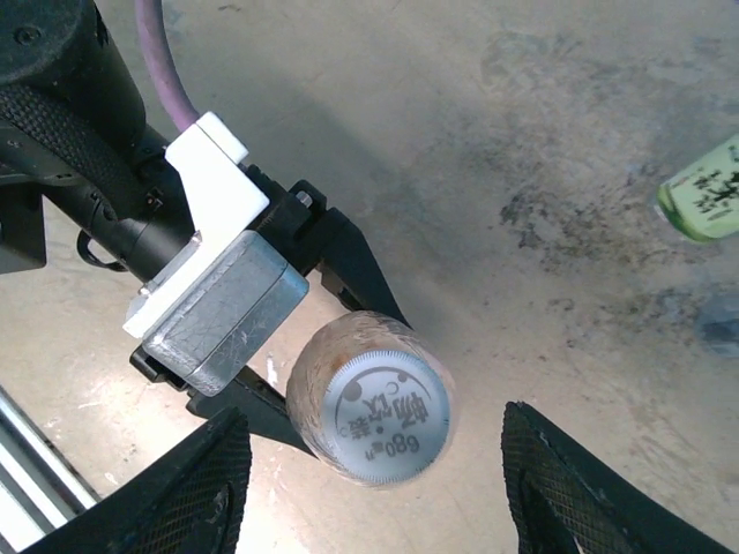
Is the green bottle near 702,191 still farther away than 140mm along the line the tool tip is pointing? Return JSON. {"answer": true}
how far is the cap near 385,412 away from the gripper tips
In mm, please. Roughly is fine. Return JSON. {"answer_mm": 8}
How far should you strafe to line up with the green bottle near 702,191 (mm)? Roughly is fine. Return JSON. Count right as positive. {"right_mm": 227}
